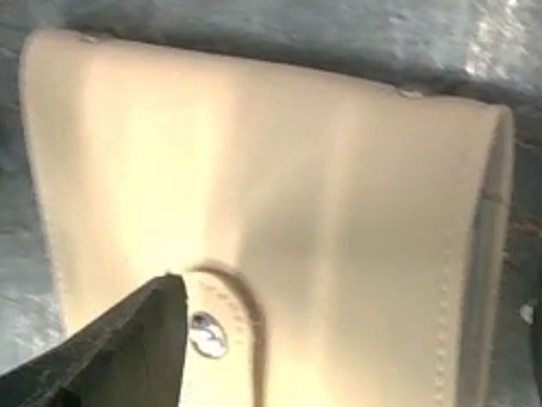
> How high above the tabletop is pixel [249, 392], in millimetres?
approximately 21 mm
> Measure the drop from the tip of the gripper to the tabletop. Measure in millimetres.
approximately 20 mm
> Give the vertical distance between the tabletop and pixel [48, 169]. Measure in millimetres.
approximately 15 mm
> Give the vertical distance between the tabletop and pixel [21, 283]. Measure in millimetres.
approximately 0 mm
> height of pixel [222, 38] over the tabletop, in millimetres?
approximately 0 mm
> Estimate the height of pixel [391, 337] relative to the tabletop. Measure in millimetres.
approximately 20 mm
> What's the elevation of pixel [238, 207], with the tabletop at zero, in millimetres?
approximately 18 mm
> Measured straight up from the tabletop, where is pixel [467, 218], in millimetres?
approximately 19 mm
